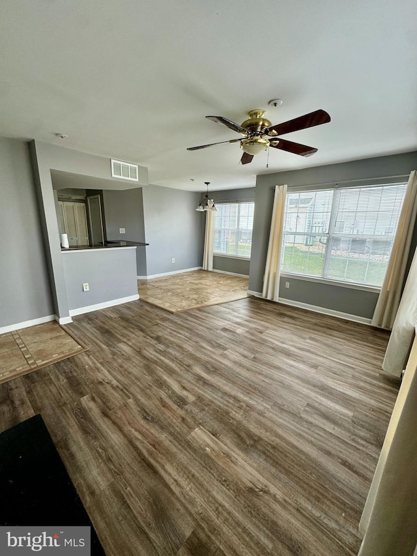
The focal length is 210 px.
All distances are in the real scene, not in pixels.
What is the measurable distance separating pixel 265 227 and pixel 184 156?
210 cm

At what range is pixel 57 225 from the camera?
296cm

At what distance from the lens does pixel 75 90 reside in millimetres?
1655

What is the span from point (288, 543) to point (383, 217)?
3.73 m

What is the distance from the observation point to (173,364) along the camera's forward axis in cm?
234

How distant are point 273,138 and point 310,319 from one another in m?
2.81

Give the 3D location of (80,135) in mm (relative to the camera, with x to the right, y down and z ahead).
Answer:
(-1483, -1653, 2480)

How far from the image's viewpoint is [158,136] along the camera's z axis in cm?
247

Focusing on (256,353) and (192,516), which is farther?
(256,353)

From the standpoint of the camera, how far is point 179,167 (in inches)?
151

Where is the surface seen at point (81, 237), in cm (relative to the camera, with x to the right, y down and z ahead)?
(-369, -118, 624)

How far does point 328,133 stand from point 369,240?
182 cm

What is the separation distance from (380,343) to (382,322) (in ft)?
1.65

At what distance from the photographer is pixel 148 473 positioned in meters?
1.30

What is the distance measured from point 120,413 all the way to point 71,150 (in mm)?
3301

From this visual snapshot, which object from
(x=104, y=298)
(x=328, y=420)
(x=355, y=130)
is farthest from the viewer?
(x=104, y=298)

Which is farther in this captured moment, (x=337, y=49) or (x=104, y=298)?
(x=104, y=298)

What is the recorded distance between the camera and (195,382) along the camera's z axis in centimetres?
207

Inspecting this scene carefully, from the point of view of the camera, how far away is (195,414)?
1722 millimetres

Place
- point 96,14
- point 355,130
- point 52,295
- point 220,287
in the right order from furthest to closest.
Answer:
point 220,287 > point 52,295 > point 355,130 > point 96,14

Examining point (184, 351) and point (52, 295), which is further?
point (52, 295)

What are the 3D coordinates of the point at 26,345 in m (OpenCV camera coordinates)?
(-2.24, 0.83, 2.64)

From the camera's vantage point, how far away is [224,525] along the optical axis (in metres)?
1.08
